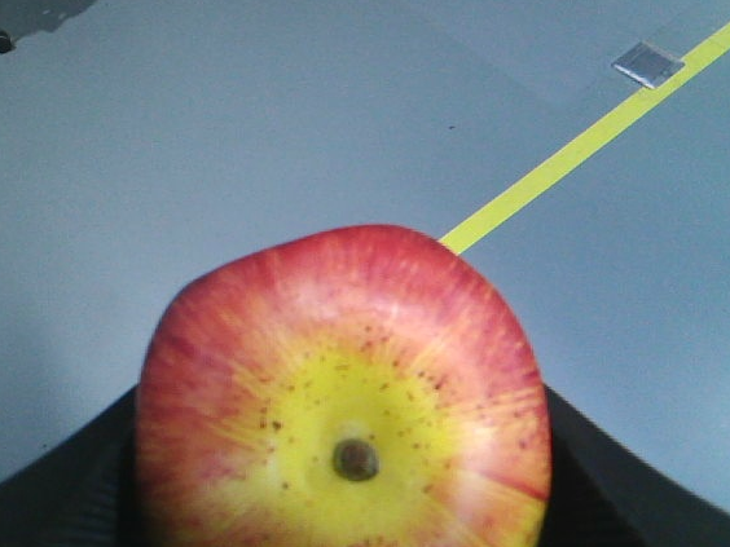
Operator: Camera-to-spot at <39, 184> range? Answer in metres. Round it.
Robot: About 1.5 metres
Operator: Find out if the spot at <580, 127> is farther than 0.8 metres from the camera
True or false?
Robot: True
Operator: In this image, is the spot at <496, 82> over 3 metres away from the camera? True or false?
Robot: False
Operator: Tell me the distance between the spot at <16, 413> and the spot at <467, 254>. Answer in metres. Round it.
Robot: About 0.9 metres
